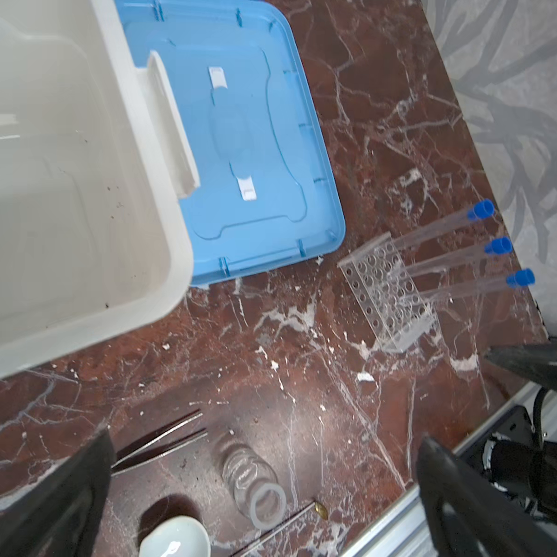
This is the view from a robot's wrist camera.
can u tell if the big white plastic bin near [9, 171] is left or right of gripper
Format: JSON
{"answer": "left"}
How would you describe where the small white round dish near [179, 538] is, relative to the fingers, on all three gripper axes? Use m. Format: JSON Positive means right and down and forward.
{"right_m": -0.08, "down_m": 0.26, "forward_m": 0.10}
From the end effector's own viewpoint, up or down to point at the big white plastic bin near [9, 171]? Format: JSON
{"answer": "up"}
